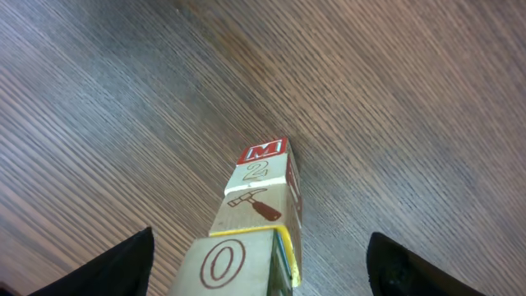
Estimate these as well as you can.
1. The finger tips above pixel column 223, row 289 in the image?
Yes
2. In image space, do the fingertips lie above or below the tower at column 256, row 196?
Below
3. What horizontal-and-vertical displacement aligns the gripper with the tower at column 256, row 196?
Left 0.2 centimeters; up 0.4 centimeters
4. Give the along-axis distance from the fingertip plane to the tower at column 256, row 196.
2.4 centimeters
